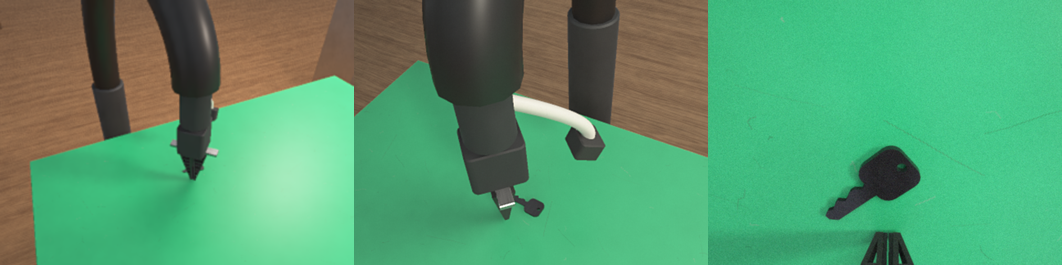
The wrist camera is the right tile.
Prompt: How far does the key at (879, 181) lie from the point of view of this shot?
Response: 9.6 centimetres.

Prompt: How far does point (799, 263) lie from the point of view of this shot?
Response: 12.3 centimetres.

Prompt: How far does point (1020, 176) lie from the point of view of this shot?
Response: 9.7 centimetres.

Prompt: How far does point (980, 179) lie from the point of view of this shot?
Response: 9.8 centimetres.

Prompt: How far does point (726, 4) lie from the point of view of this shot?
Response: 7.4 centimetres.

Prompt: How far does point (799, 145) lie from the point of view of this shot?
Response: 9.4 centimetres.

